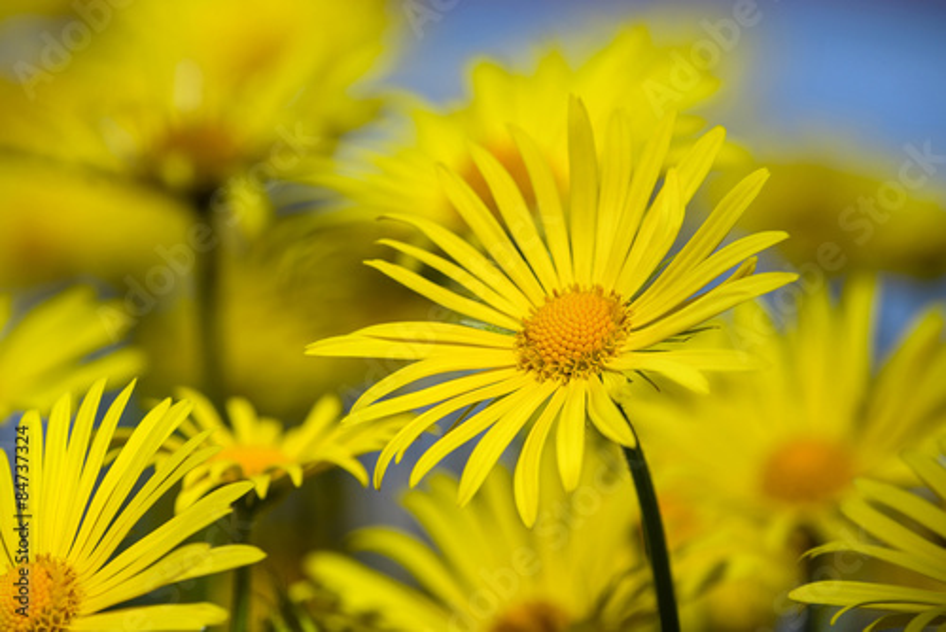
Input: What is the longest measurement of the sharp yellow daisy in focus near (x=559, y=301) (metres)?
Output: 0.061 metres.
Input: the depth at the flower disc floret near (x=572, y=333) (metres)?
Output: 0.207 metres.
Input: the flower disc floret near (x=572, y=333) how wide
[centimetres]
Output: 1.5 centimetres.
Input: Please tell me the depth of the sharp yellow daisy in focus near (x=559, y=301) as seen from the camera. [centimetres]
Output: 21.7 centimetres.
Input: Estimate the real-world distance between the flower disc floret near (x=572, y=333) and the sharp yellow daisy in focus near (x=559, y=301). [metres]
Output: 0.011 metres.
